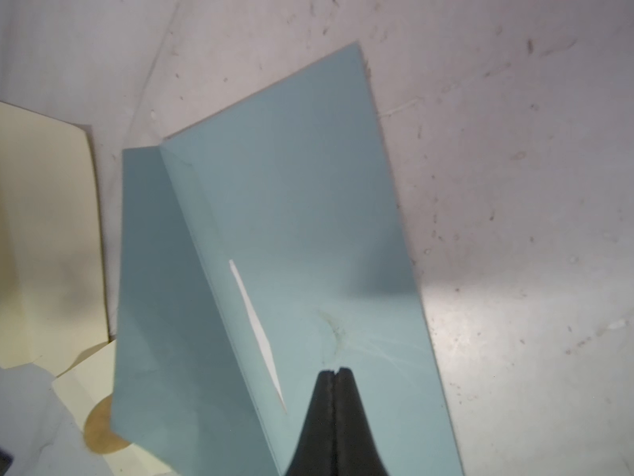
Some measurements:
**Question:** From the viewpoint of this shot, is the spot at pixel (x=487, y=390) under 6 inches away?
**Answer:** Yes.

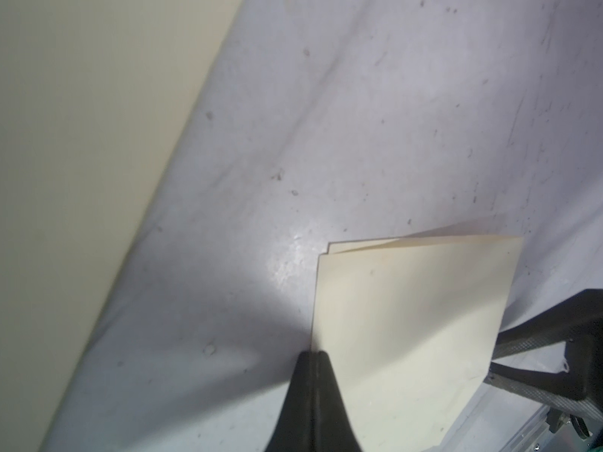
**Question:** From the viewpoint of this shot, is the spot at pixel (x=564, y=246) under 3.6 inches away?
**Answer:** No.

